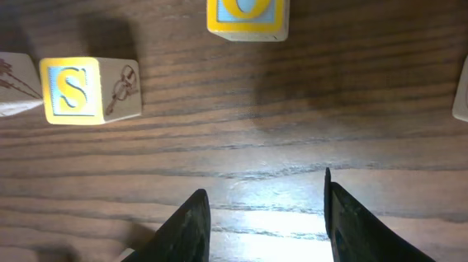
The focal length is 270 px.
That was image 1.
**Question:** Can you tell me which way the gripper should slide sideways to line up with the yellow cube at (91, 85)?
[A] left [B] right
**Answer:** [A]

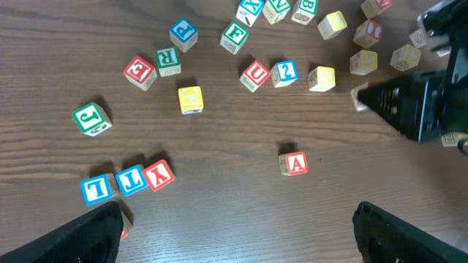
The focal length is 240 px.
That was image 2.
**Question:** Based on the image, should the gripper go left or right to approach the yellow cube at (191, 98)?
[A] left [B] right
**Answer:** [A]

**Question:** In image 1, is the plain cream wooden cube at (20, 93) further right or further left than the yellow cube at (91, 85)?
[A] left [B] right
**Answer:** [A]

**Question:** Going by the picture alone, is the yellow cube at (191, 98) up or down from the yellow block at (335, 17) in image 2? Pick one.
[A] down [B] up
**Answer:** [A]

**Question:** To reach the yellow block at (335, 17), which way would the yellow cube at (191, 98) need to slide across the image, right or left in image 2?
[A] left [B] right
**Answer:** [B]

